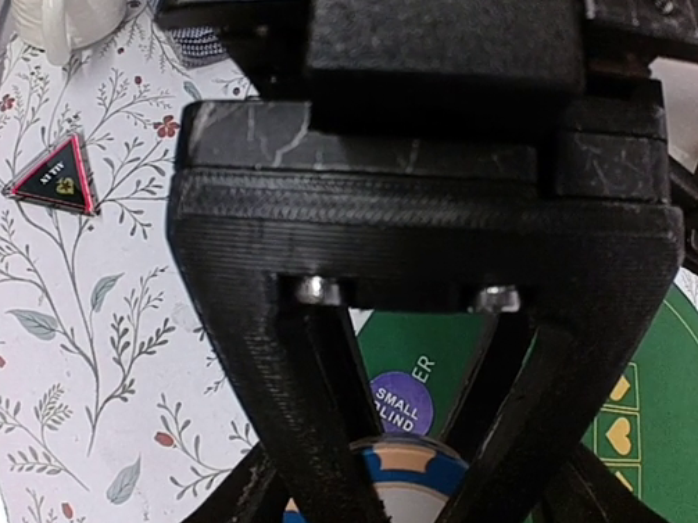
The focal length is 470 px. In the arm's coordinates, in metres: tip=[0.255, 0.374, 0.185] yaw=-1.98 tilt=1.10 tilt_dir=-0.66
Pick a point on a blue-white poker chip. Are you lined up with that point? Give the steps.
Blue-white poker chip: pixel (416, 472)
Spot straight below the gripper: (418, 444)
Offset right in the image ≈ -0.012 m
Offset up in the image ≈ -0.007 m
Image right, in the arm's axes = (cos(yaw), sin(yaw)) = (cos(-1.98), sin(-1.98)) = (-0.398, -0.917)
Image up, in the arm's axes = (-sin(yaw), cos(yaw)) = (0.917, -0.398)
Move = offset right × image right + offset up × image up = -0.012 × (-0.398, -0.917) + (-0.007) × (0.917, -0.398) = (-0.002, 0.014) m
Target = tip + move = (0.255, 0.374) + (-0.002, 0.014) = (0.253, 0.388) m
Length of the move = √((-0.002)² + 0.014²) = 0.014 m
Lined up (within 0.02 m)? 0.014 < 0.02, so yes
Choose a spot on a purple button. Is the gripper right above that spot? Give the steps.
Purple button: pixel (404, 407)
Spot straight below the gripper: (418, 444)
Offset right in the image ≈ 0.072 m (measured in the arm's xy plane; from this camera angle, the point appears left of the landing spot)
Offset up in the image ≈ 0.040 m
Image right, in the arm's axes = (cos(yaw), sin(yaw)) = (cos(-1.98), sin(-1.98)) = (-0.398, -0.917)
Image up, in the arm's axes = (-sin(yaw), cos(yaw)) = (0.917, -0.398)
Move = offset right × image right + offset up × image up = 0.072 × (-0.398, -0.917) + 0.040 × (0.917, -0.398) = (0.008, -0.082) m
Target = tip + move = (0.255, 0.374) + (0.008, -0.082) = (0.263, 0.292) m
Length of the move = √(0.008² + (-0.082)²) = 0.082 m
Lined up (within 0.02 m)? 0.082 ≥ 0.02, so no
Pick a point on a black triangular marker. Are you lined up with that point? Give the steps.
Black triangular marker: pixel (56, 178)
Spot straight below the gripper: (418, 444)
Offset right in the image ≈ -0.167 m
Offset up in the image ≈ 0.142 m
Image right, in the arm's axes = (cos(yaw), sin(yaw)) = (cos(-1.98), sin(-1.98)) = (-0.398, -0.917)
Image up, in the arm's axes = (-sin(yaw), cos(yaw)) = (0.917, -0.398)
Move = offset right × image right + offset up × image up = -0.167 × (-0.398, -0.917) + 0.142 × (0.917, -0.398) = (0.197, 0.097) m
Target = tip + move = (0.255, 0.374) + (0.197, 0.097) = (0.452, 0.471) m
Length of the move = √(0.197² + 0.097²) = 0.220 m
Lined up (within 0.02 m)? 0.220 ≥ 0.02, so no
